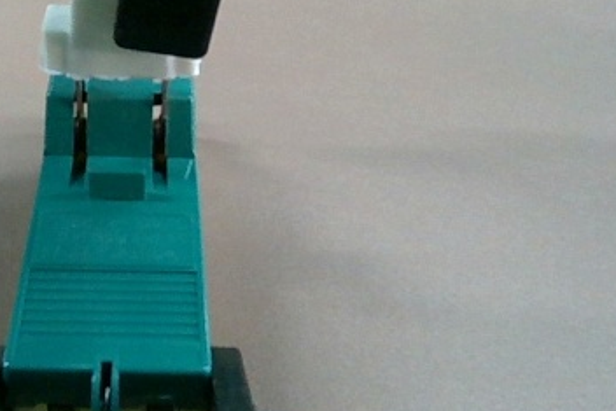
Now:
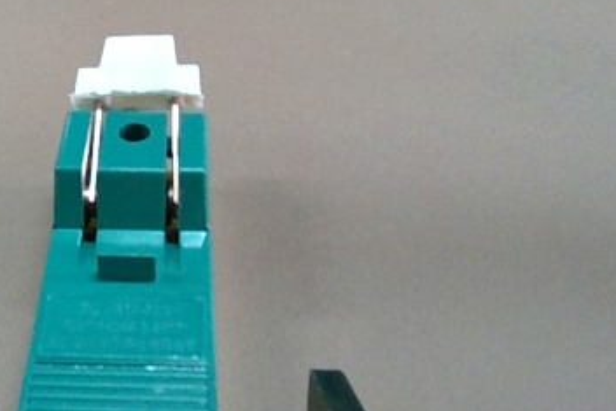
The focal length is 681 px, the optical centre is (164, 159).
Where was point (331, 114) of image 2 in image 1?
[304, 74]
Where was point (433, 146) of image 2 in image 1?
[401, 102]
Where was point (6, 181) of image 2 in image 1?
out of view
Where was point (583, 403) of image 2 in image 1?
[546, 319]
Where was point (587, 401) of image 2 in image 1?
[549, 317]
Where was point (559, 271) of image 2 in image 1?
[521, 209]
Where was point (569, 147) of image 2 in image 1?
[528, 104]
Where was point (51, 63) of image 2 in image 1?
[31, 28]
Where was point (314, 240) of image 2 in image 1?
[291, 182]
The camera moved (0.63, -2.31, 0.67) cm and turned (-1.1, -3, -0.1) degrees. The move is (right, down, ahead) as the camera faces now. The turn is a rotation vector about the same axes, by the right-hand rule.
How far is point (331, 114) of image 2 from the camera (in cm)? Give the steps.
Match in image 1: (304, 74)
Lens distortion: small
Corrected for the turn = (304, 74) rotated by (1.1, 3, 0.1) degrees = (342, 60)
Disparity in y = 60 − 114 = -54 px
Pixels from centre = 60 − 159 = -99 px
Depth = (focal length × move down − pixels from centre × move ahead) ÷ disparity = (681 × (-2.31) − (-99) × 0.67) ÷ (-54) = (-1573.11 − (-66.33)) ÷ (-54) = -1506.78 ÷ (-54) = 27.9 cm
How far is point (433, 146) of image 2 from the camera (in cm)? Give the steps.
Match in image 1: (401, 102)
Lens distortion: small
Corrected for the turn = (401, 102) rotated by (1.1, 3, 0.1) degrees = (442, 88)
Disparity in y = 88 − 146 = -58 px
Pixels from centre = 88 − 159 = -71 px
Depth = (focal length × move down − pixels from centre × move ahead) ÷ disparity = (681 × (-2.31) − (-71) × 0.67) ÷ (-58) = (-1573.11 − (-47.57)) ÷ (-58) = -1525.54 ÷ (-58) = 26.3 cm
